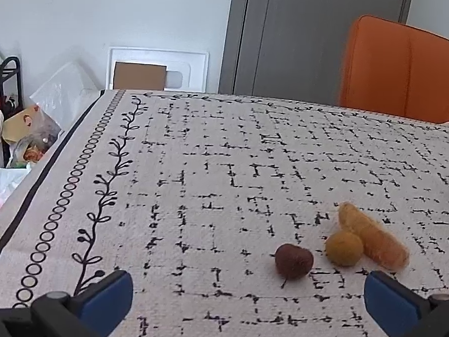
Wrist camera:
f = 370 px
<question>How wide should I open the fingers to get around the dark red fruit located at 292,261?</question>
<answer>25 mm</answer>
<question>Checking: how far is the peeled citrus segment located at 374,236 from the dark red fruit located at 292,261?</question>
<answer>67 mm</answer>
